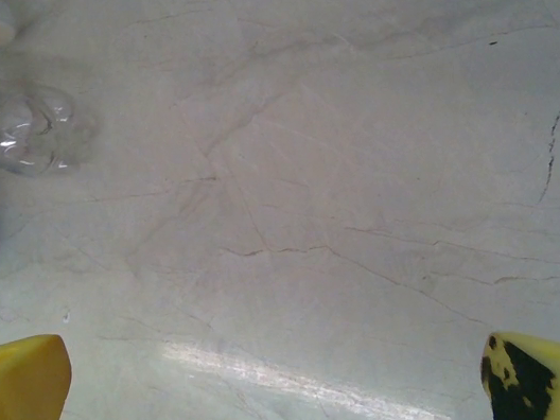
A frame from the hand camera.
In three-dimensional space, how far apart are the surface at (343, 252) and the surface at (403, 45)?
12.1 cm
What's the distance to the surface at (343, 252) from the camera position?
24.3 cm
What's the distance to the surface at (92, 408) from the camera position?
30.1 cm
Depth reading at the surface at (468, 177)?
22.1 cm
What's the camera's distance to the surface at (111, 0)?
28.9 cm
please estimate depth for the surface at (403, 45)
22.9 cm
